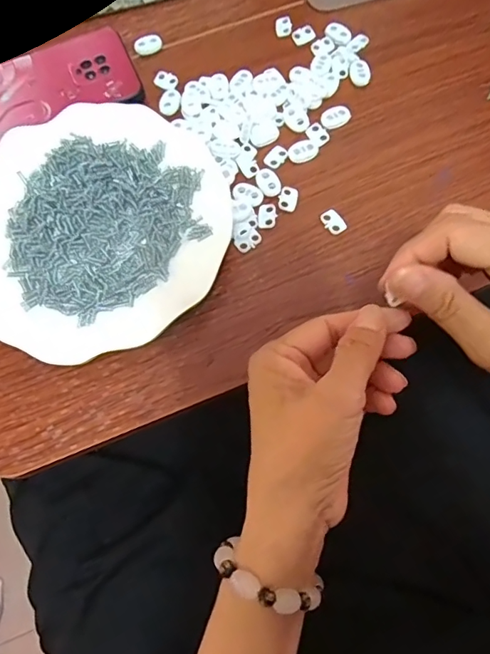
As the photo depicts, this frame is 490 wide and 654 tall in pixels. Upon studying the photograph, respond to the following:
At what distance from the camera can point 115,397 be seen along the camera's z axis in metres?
0.311

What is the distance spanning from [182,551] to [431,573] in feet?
0.662

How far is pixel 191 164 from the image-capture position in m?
0.344

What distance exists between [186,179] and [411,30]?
234 millimetres

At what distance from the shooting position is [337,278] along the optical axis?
1.094ft

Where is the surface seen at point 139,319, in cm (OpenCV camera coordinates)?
(-6.7, -0.5, 31.1)

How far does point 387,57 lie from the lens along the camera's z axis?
0.391 m

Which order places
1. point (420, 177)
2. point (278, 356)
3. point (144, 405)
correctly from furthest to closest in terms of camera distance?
point (420, 177)
point (144, 405)
point (278, 356)

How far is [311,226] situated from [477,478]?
24.1cm

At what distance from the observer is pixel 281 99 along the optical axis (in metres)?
0.372

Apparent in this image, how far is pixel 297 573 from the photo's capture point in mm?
226

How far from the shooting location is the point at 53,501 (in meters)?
0.409

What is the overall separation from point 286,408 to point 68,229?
20.5cm

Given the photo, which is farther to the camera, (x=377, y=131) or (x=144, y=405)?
(x=377, y=131)

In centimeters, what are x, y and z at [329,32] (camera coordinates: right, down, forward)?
(6.9, -24.0, 39.7)

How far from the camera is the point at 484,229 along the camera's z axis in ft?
0.751

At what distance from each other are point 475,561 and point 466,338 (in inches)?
8.83

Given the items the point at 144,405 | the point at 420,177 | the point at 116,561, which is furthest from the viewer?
the point at 116,561

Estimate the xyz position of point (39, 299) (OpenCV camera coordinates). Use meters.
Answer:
(-0.134, -0.018, 0.319)

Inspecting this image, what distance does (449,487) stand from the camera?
0.388 metres

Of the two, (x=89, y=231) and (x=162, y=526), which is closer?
(x=89, y=231)

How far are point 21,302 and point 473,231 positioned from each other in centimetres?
26.9

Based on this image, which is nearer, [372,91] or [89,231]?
[89,231]
